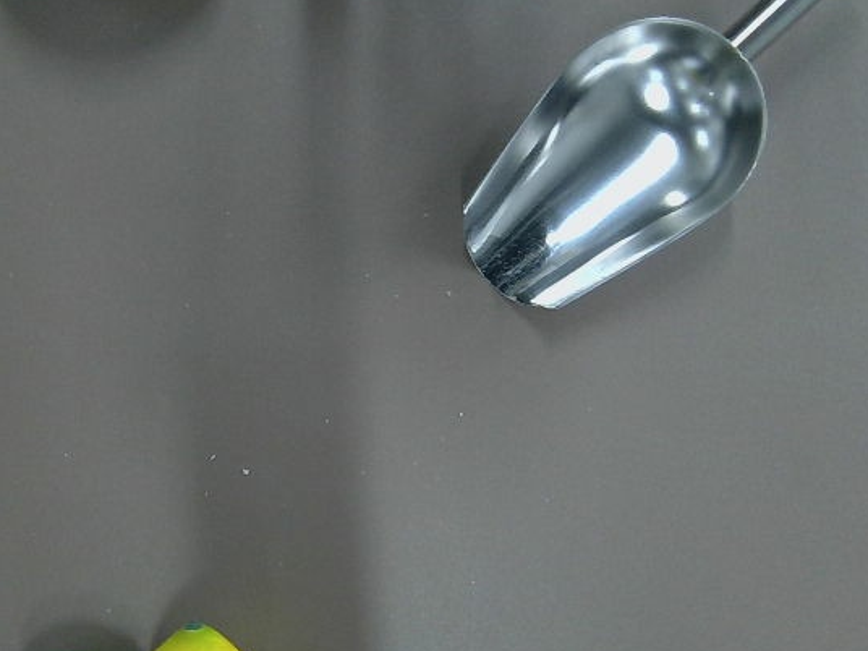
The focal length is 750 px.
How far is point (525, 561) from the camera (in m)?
0.382
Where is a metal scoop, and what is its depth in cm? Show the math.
Pixel: (642, 141)
Edge pixels: (589, 49), (744, 179)
Size in pixels = √((744 - 589)² + (179 - 49)²) = 202 px
True size ≈ 9.3 cm
Depth = focal length · true size / size in pixels = 750 · 9.3 / 202 = 34.5 cm
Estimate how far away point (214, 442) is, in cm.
39.9
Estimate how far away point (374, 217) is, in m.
0.392
